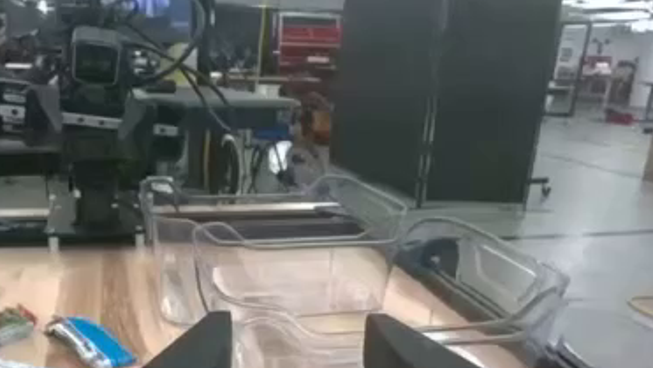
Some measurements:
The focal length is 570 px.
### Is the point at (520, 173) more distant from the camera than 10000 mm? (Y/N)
N

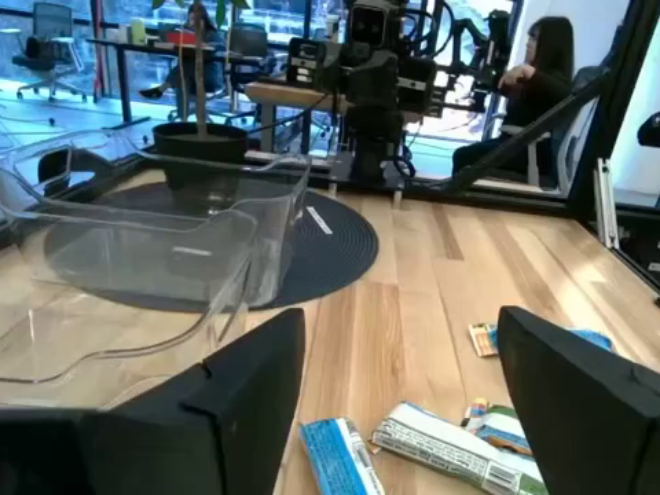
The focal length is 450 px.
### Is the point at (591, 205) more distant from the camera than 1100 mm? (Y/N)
N

